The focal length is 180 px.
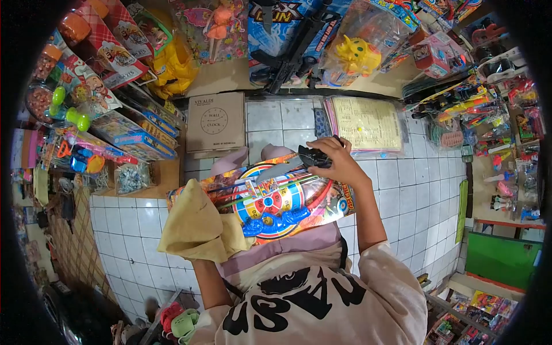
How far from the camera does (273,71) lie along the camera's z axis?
56.7 centimetres

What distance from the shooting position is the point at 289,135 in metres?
0.985

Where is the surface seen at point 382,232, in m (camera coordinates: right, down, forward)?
(0.230, 0.123, 0.340)

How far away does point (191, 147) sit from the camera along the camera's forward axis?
828mm

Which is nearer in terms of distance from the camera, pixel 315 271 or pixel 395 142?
pixel 315 271

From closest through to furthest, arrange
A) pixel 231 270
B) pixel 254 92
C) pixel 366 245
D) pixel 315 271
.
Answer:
pixel 315 271 → pixel 366 245 → pixel 231 270 → pixel 254 92

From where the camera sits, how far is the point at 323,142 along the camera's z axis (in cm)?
37.1

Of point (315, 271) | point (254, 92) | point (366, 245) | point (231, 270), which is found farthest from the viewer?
point (254, 92)

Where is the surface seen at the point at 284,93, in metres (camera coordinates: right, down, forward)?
(0.024, -0.506, 0.969)

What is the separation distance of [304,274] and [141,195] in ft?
2.976

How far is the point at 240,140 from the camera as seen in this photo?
87.9 cm

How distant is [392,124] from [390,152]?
19.7 centimetres

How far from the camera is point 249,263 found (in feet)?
1.284

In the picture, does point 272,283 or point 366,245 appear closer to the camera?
point 272,283

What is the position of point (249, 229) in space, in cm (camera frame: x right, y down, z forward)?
(-6.8, 11.4, 37.3)

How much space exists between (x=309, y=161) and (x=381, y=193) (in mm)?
872

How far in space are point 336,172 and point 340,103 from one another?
80.2 cm

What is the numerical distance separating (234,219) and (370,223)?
293 millimetres

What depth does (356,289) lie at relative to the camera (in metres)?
0.221

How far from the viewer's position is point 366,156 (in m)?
1.003

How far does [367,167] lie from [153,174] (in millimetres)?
1217

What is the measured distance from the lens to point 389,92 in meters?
0.867
